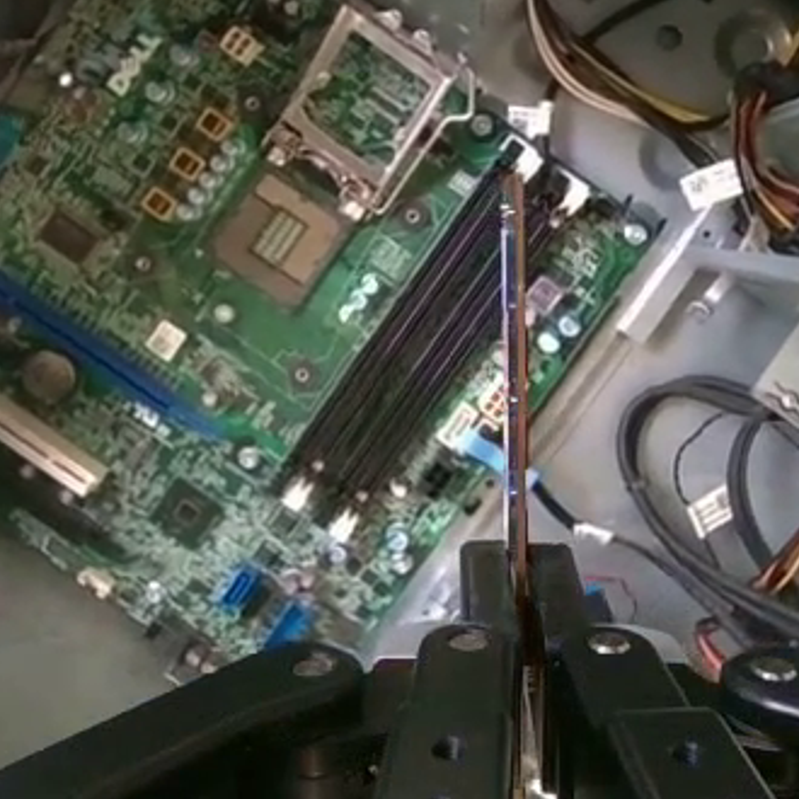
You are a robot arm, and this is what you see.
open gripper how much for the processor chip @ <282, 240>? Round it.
around 4 cm

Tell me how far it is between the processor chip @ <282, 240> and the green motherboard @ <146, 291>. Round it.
around 6 cm

